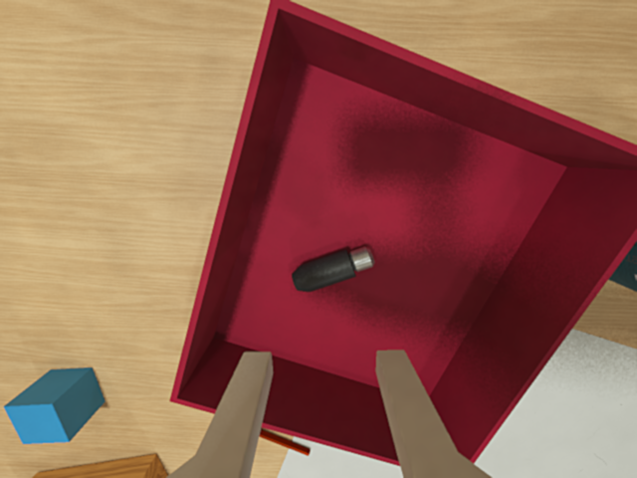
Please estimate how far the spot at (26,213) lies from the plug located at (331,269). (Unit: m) That's roughly 0.207m.
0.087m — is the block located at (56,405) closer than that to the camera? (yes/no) No.
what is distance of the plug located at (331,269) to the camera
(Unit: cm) Looks like 16.9cm.
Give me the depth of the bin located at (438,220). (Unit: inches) Roughly 7.0in.
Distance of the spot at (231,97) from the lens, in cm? Around 16.2cm.
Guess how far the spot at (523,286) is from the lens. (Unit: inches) The spot at (523,286) sits about 6.7in away.
